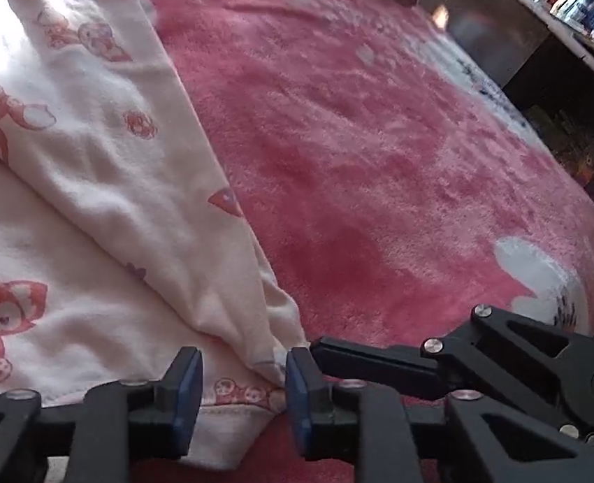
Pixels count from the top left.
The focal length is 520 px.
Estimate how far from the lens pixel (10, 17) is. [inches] around 8.9 in
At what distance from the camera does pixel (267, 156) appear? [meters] around 0.276 m
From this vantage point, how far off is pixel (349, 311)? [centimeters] around 24.1 cm
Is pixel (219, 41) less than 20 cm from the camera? no
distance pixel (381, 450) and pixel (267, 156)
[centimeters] around 21.6 cm
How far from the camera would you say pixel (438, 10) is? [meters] around 1.324 m
